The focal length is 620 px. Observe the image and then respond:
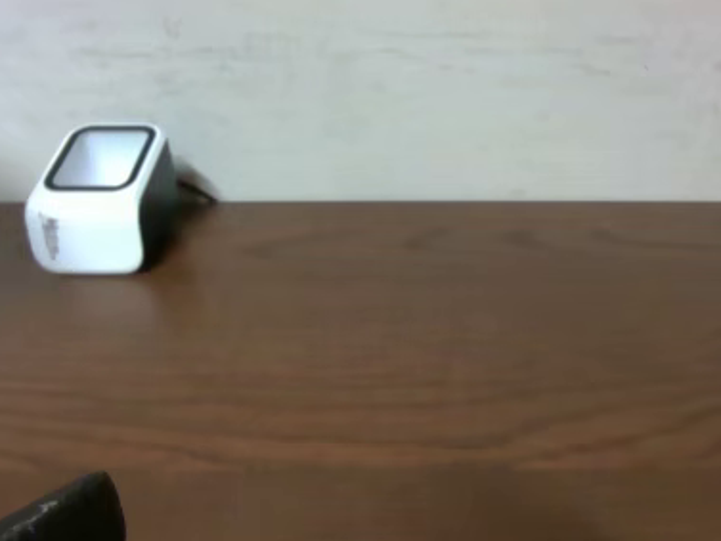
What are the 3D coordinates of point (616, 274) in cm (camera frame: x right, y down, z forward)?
(20.2, 0.3, 47.2)

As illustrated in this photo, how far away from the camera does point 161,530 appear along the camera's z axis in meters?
0.288

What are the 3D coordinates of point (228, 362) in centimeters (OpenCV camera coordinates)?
(-8.2, 5.8, 39.8)

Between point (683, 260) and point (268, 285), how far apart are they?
1.098ft

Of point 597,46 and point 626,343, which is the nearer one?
point 626,343

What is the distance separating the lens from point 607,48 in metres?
0.532

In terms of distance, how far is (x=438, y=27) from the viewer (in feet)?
1.757

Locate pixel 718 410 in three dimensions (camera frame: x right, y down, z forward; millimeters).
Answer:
(205, 80, 333)

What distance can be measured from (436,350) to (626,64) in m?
0.331

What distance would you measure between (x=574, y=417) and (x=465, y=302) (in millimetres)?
133

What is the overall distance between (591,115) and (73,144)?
1.473 feet

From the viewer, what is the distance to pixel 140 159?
0.516m

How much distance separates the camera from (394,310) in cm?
44.2

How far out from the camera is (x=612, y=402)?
0.343 metres

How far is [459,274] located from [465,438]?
7.09 inches

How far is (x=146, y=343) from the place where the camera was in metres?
0.422

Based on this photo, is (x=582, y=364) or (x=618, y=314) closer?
(x=582, y=364)

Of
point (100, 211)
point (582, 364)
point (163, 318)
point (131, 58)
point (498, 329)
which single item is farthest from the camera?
point (131, 58)

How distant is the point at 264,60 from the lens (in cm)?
56.1

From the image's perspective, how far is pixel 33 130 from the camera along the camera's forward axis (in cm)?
61.2

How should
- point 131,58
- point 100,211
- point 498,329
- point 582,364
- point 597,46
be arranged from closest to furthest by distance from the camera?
point 582,364, point 498,329, point 100,211, point 597,46, point 131,58

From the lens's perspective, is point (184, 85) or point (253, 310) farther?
point (184, 85)

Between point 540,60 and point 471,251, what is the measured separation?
184 mm
